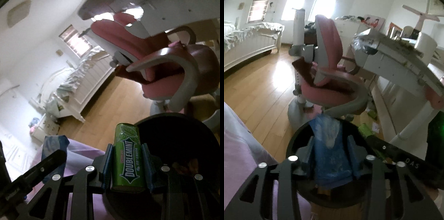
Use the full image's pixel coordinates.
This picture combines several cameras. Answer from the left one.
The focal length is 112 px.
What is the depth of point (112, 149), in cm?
11.2
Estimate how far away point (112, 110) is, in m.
1.449
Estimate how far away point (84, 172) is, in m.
0.075
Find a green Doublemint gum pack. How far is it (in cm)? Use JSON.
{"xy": [127, 158], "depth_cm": 10.0}
